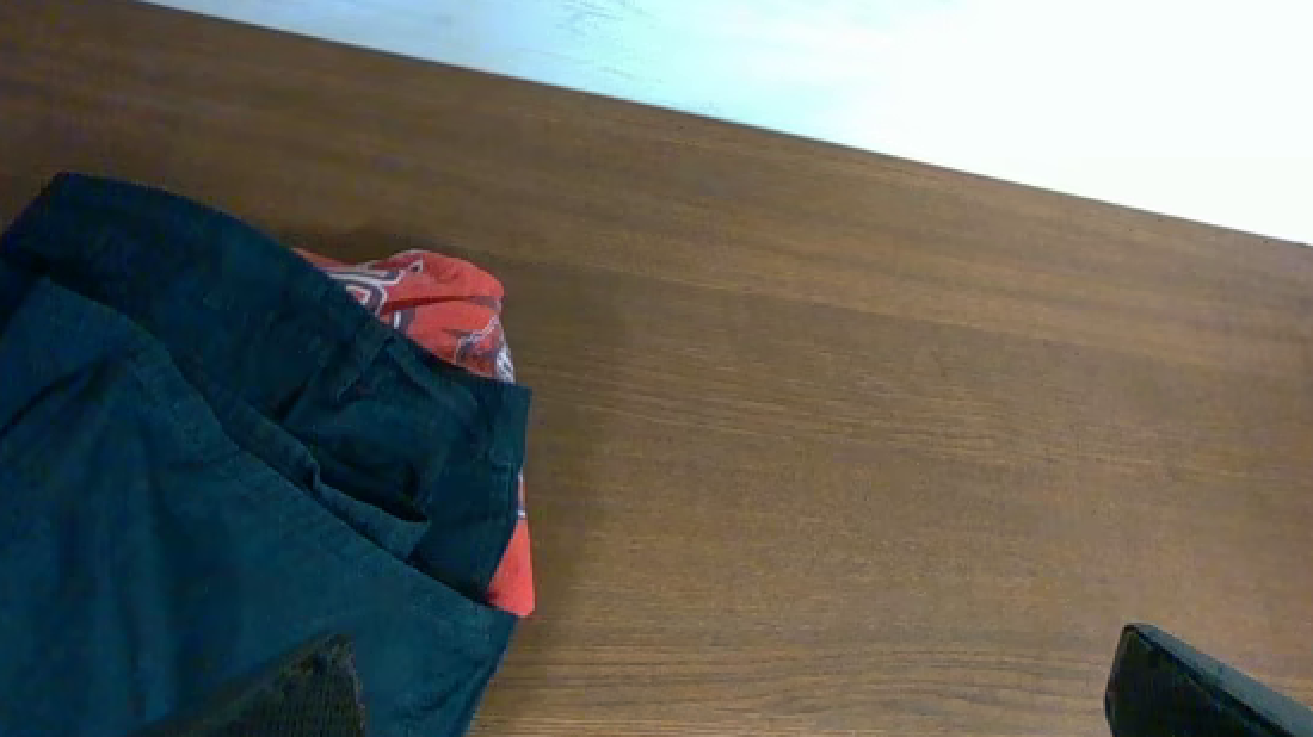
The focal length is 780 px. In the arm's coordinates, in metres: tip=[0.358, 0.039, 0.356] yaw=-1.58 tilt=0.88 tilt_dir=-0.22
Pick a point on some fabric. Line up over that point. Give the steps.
Fabric: at (247, 468)
Going straight down, the gripper lands at: (566, 706)
Gap right in the picture: about -0.142 m
Gap up in the picture: about 0.084 m
Picture right, in the arm's axes = (cos(yaw), sin(yaw)) = (cos(-1.58), sin(-1.58)) = (-0.009, -1.000)
Picture up, in the arm's axes = (-sin(yaw), cos(yaw)) = (1.000, -0.009)
Move = gap right * picture right + gap up * picture up = -0.142 * (-0.009, -1.000) + 0.084 * (1.000, -0.009) = (0.085, 0.141) m
Goal = tip + move = (0.358, 0.039) + (0.085, 0.141) = (0.443, 0.180) m
Length of the move = sqrt(0.085^2 + 0.141^2) = 0.165 m
Lined up to begin with (within 0.02 m)? 0.165 >= 0.02, so no
